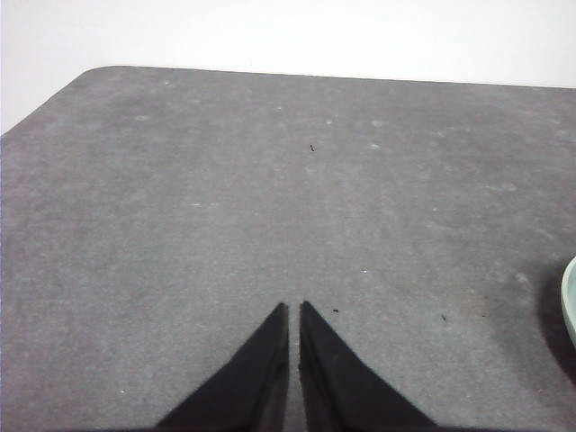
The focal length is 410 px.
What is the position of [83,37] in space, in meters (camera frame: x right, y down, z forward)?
(-0.330, -0.280, 0.640)

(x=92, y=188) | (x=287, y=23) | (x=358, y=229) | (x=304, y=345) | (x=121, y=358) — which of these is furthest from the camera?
(x=287, y=23)

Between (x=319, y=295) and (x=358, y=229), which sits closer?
(x=319, y=295)

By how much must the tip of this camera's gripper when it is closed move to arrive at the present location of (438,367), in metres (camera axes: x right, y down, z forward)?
(0.084, 0.060, 0.119)

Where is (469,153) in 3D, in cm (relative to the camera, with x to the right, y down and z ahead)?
(20.6, -7.5, 48.5)

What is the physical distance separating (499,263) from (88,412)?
297mm

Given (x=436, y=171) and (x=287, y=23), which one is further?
(x=287, y=23)

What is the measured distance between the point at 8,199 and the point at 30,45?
1.376 feet

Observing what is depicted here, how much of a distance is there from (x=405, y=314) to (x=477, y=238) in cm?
11.9

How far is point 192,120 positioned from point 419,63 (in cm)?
40.7

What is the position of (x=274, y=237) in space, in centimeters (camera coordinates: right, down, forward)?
(-1.7, 1.7, 33.3)

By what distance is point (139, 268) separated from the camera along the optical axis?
29.4 centimetres

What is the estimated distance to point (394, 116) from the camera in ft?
1.858

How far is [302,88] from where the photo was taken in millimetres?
639

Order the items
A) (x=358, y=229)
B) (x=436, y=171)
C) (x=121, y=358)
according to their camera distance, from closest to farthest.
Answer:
1. (x=121, y=358)
2. (x=358, y=229)
3. (x=436, y=171)

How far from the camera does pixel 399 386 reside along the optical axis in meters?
0.231

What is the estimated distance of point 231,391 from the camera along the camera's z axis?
7.6 centimetres

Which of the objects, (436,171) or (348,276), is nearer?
(348,276)

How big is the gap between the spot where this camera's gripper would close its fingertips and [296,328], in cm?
14.2

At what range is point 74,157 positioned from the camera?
1.371 feet

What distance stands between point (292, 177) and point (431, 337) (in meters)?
0.212

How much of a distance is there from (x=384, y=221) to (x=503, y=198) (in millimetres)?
136

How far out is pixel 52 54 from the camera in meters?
0.651

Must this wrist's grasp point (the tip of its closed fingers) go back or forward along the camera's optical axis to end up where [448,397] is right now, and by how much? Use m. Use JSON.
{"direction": "forward", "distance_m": 0.104}

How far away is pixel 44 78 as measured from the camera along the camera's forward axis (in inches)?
26.40

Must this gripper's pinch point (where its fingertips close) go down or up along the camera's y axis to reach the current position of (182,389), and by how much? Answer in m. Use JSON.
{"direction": "down", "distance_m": 0.063}

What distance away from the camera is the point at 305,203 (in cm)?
37.6
